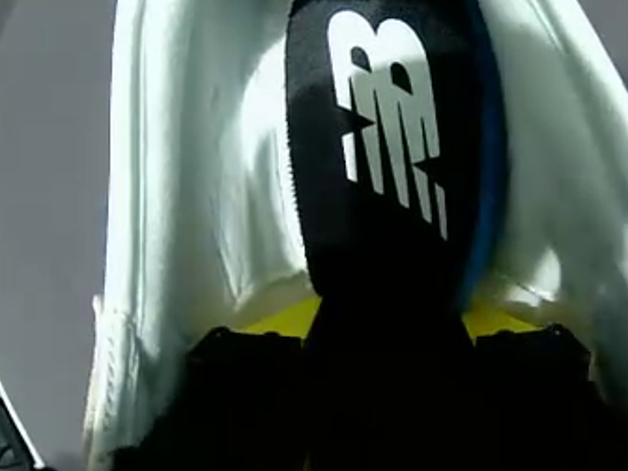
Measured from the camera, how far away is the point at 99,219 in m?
0.173

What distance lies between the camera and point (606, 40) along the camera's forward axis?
105 millimetres

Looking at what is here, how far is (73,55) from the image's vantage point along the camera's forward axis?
0.169 metres

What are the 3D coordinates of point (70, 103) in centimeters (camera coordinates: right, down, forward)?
(-13.1, -5.9, 17.2)

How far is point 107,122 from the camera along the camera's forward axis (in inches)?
6.51

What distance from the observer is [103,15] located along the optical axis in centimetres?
16.1

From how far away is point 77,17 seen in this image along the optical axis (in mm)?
166

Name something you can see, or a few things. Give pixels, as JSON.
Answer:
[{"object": "black foam insole", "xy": [389, 135]}]

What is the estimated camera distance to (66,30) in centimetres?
17.0

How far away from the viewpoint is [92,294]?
0.182m

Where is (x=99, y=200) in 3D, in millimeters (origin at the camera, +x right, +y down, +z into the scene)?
(-104, -11, 172)
